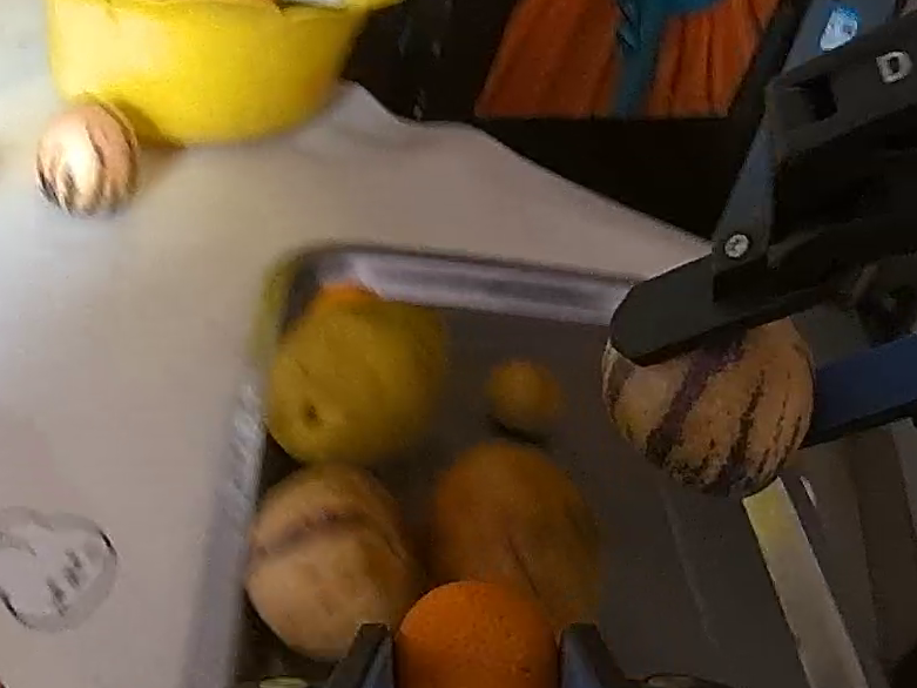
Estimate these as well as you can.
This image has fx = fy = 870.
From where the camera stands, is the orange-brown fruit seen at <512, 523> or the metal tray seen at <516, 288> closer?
The orange-brown fruit.
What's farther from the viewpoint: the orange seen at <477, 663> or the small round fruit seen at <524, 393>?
The small round fruit.
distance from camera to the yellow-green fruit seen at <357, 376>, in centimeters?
Roughly 25.5 cm.
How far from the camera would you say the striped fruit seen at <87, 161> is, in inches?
Roughly 13.6 in.
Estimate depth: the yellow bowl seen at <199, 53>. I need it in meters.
Roughly 0.378 m.
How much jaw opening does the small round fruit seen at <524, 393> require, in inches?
Roughly 1.1 in.
